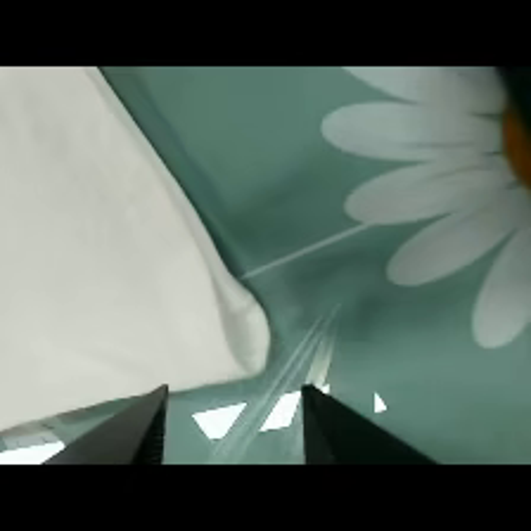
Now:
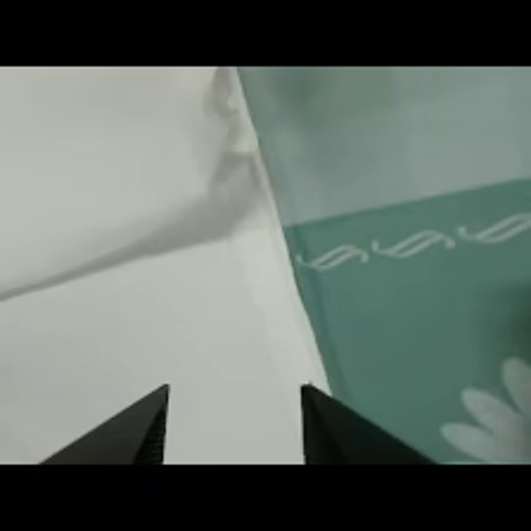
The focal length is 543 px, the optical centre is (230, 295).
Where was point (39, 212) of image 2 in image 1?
out of view
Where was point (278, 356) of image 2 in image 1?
[112, 133]
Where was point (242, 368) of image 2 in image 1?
[87, 173]
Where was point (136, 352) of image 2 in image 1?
out of view
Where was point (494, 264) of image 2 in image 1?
out of view
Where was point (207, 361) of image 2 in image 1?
[51, 182]
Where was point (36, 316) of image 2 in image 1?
out of view
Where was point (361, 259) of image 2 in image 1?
out of view
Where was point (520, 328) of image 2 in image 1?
out of view
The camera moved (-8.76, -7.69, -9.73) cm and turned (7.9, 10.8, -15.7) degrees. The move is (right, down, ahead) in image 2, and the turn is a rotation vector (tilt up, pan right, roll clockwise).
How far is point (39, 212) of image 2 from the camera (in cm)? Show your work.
In image 1: out of view, so can't triangulate
Estimated depth ≈ 32.6 cm
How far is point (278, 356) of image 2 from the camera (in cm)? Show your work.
In image 1: (112, 133)
Lens distortion: small
Corrected for the turn = (112, 133) rotated by (-7.9, -10.8, 15.7) degrees = (47, 165)
Disparity in x = 47 - 278 = -231 px
Pixels from centre = 47 - 230 = -183 px
Depth = (focal length · move right - pixels from centre · move ahead) / disparity = (543 · (-8.76) - (-183) · (-9.73)) / (-231) = (-4756.68 - 1780.59) / (-231) = -6537.27 / (-231) = 28.3 cm
